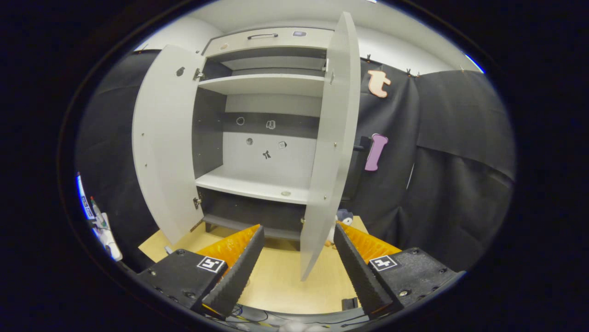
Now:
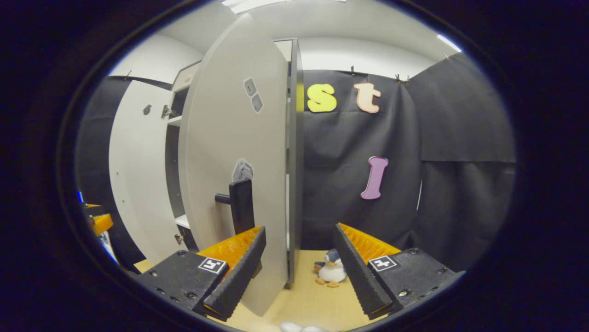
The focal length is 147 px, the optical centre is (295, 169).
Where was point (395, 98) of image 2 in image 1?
[403, 88]
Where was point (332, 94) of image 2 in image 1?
hidden
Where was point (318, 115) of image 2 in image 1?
hidden
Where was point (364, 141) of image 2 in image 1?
[370, 119]
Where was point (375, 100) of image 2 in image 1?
[384, 87]
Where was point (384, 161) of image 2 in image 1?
[385, 139]
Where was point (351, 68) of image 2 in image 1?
[368, 56]
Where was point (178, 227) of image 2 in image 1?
[198, 189]
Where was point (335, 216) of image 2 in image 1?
hidden
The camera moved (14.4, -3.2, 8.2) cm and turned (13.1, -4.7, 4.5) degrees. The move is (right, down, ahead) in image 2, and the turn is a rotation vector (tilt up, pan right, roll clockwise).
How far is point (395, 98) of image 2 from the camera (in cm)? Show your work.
In image 1: (403, 88)
Lens distortion: too large to triangulate
Depth by eye ≈ 73.7 cm
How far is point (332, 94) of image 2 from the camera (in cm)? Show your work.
In image 1: hidden, so can't triangulate
Depth by eye ≈ 83.2 cm
